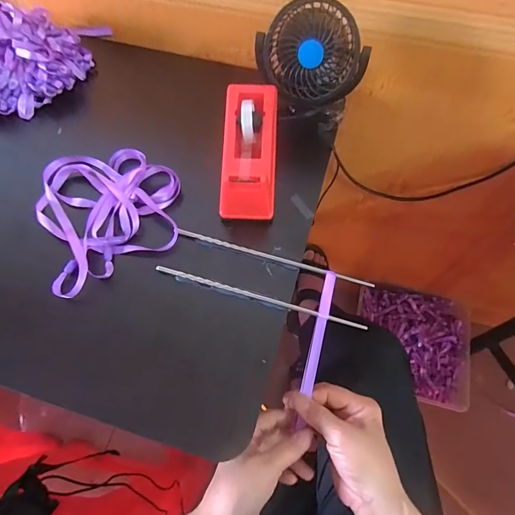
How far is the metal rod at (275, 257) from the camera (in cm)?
39.5
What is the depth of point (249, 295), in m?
0.371
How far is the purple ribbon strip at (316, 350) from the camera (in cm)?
37.5
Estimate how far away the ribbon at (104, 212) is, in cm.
41.9
